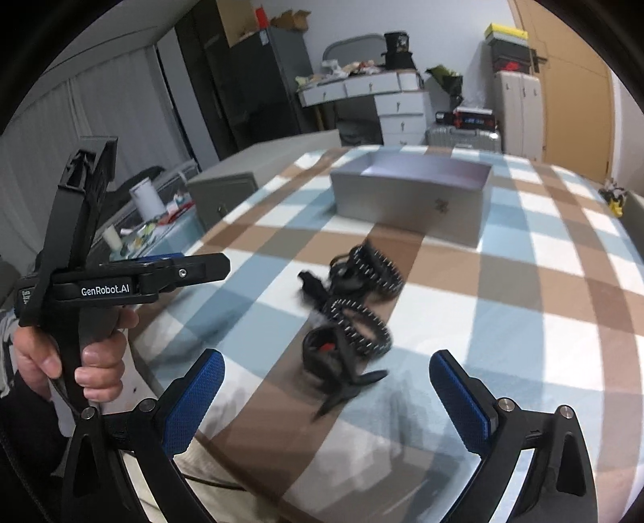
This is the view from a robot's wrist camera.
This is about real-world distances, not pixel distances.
the point at (390, 443) to the point at (486, 409) dist - 7.7 centimeters
farther item, the point at (504, 363) vs the point at (177, 388) - the point at (504, 363)
nearer item, the point at (318, 217) vs the point at (273, 443) - the point at (273, 443)
depth order the point at (390, 443) vs the point at (186, 360) - farther - the point at (186, 360)
distance from camera to the point at (486, 409) - 6.2 centimeters
spatial distance the point at (273, 443) to the point at (318, 217) - 28.2 centimeters
